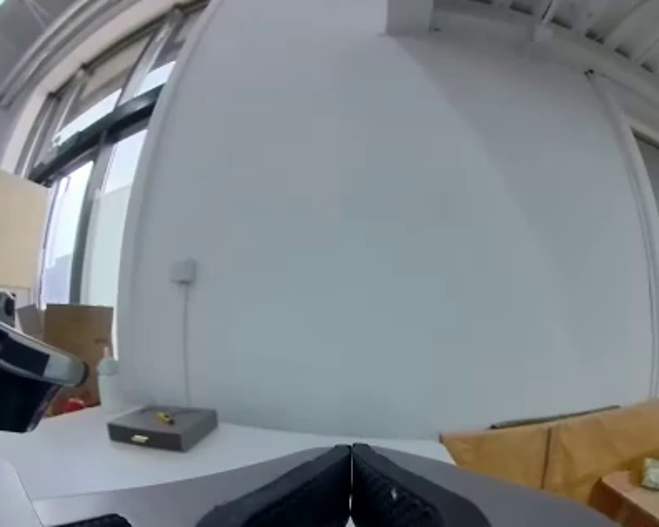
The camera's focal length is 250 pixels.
Prompt: Camera-to-point at [173, 281] range?
[1] 21.0 cm
[2] 89.3 cm
[3] 184.2 cm
[4] 43.3 cm
Response: [2]

Prompt: Please determine how far apart the point at [583, 333] and the point at [491, 381] are.
[1] 78.6 cm
[2] 22.0 cm
[3] 41.6 cm
[4] 11.6 cm
Response: [3]

Prompt: How far away does the point at [288, 325] sit from the point where this was shot?
[1] 77.6 cm
[2] 44.9 cm
Response: [1]

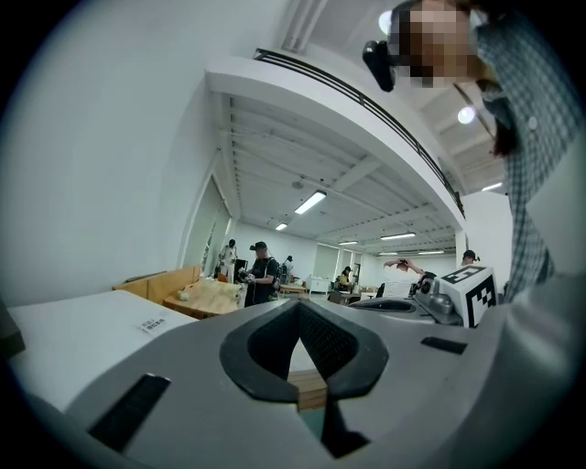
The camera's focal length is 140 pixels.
Prompt: Camera-to-point at [373, 218] range?
[1] 181.4 cm
[2] 93.5 cm
[3] 352.1 cm
Response: [3]

Prompt: Please determine how far apart the point at [367, 186] and the point at [373, 218] are.
[1] 33.3 cm
[2] 71.7 cm
[3] 154.5 cm
Response: [3]

Prompt: How far away does the point at [191, 155] sit from the point where this was shot?
[1] 108.9 cm
[2] 222.0 cm
Response: [1]

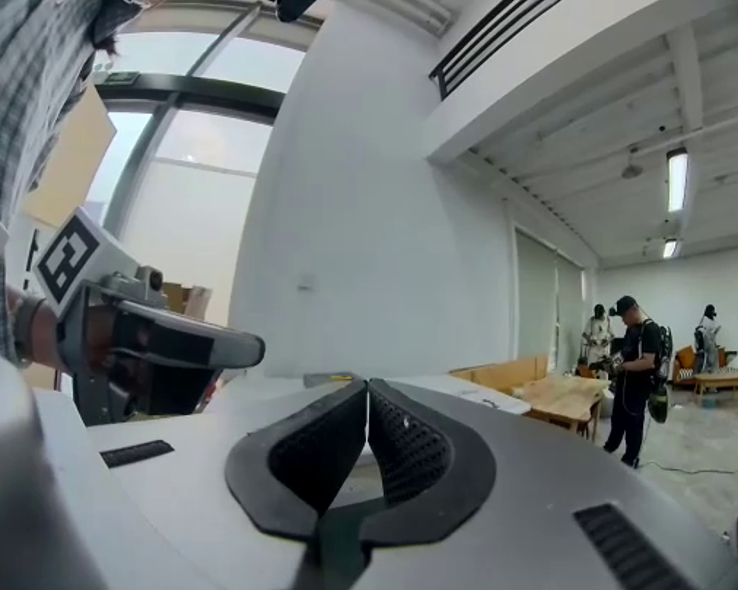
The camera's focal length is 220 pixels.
Prompt: Camera-to-point at [228, 264] range?
[1] 52.7 cm
[2] 128.7 cm
[3] 82.3 cm
[4] 33.7 cm
Response: [2]

Prompt: Please determine how far apart the point at [379, 258] and the point at [470, 350] are.
[1] 107.0 cm
[2] 197.8 cm
Response: [1]

Prompt: How far away does the point at [267, 163] sit from the point where this was shot?
[1] 106.0 cm
[2] 181.9 cm
[3] 61.8 cm
Response: [1]

